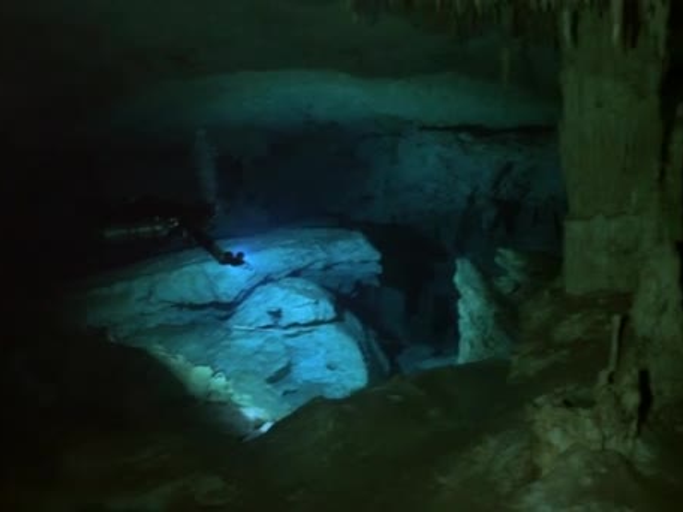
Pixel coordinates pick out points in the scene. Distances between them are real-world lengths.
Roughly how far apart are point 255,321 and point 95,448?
486 cm

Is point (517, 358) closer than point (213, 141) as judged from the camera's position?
Yes

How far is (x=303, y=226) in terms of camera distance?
1539 cm

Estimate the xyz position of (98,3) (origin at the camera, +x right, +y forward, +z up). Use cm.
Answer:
(-261, 765, 271)

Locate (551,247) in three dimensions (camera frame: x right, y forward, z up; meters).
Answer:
(4.96, 16.69, 0.19)

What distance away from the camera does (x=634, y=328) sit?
608 centimetres

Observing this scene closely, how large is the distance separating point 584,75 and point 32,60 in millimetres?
6686

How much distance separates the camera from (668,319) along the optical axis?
19.5 feet

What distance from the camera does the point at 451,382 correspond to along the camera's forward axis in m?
7.95

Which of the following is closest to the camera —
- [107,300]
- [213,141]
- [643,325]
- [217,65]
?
[643,325]

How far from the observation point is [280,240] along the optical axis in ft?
45.2

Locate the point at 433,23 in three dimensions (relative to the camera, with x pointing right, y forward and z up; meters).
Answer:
(1.06, 8.17, 2.68)

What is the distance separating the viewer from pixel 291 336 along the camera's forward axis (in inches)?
499

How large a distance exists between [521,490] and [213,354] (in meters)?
7.21

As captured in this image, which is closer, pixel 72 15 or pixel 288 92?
pixel 72 15

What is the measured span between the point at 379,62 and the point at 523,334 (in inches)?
172

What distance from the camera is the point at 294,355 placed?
12.7 m

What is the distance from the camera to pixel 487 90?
11.1 meters

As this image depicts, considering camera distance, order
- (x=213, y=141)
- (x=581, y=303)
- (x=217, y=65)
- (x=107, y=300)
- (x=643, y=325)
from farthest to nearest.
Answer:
(x=213, y=141)
(x=107, y=300)
(x=217, y=65)
(x=581, y=303)
(x=643, y=325)

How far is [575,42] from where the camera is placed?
22.9 ft

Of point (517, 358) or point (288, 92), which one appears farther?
point (288, 92)

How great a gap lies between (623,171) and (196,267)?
7604 mm

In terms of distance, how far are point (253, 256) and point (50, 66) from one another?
4954mm
